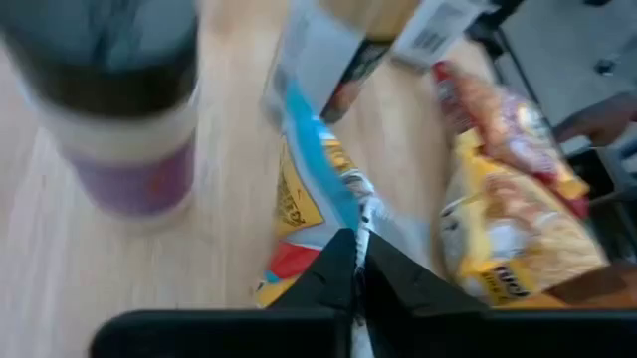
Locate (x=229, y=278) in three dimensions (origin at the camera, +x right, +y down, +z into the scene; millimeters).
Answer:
(-46, 49, 162)

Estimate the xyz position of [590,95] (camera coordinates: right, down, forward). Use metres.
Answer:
(1.981, -0.635, 2.345)

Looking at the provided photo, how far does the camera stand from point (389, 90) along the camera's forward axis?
27.4 centimetres

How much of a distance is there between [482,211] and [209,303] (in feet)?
0.47

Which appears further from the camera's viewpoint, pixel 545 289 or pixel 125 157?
pixel 545 289

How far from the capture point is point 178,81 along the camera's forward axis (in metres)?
0.09

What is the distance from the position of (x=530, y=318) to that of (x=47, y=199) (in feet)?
0.62

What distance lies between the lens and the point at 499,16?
0.59 metres

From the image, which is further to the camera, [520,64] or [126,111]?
[520,64]

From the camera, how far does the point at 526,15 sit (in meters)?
2.55

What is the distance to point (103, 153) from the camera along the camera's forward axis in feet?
0.31

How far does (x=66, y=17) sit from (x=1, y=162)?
0.13 metres

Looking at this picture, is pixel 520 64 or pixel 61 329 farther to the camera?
pixel 520 64

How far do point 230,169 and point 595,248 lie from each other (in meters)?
0.21

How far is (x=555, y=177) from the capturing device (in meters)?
0.22

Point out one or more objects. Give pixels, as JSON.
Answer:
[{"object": "blue snack packet", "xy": [314, 189]}]

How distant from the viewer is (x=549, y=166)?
0.22m

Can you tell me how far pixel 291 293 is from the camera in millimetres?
64
